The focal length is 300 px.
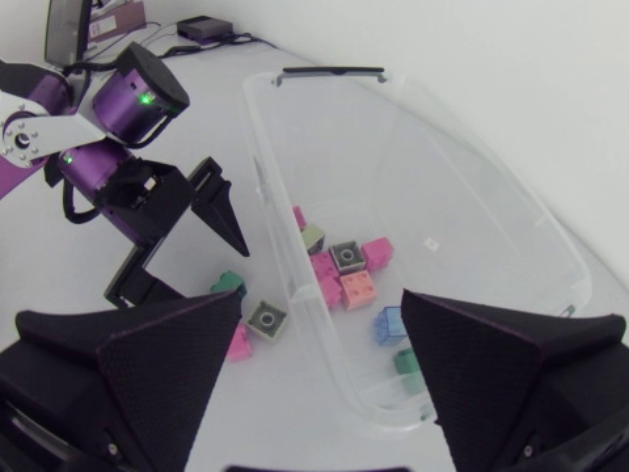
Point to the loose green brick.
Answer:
(229, 283)

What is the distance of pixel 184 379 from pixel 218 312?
0.085 ft

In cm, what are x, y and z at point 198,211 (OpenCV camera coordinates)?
(-11.0, -2.2, 26.7)

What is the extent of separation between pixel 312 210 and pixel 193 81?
1.558 feet

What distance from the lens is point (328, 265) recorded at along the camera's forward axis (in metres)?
0.312

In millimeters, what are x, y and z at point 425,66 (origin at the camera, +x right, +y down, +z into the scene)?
(216, -331, 487)

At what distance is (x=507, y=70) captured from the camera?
0.370m

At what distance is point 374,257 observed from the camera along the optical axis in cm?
31.0

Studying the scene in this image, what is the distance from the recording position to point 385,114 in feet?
0.983

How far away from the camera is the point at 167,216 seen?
18.2 cm

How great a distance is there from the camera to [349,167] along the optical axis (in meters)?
0.359

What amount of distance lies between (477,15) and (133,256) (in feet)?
1.946

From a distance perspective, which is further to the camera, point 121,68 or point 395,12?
point 395,12

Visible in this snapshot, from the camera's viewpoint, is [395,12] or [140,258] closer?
[140,258]

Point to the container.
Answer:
(468, 171)

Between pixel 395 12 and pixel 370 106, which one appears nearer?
pixel 370 106

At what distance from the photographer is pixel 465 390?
0.062 meters

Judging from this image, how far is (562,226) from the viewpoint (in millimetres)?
420
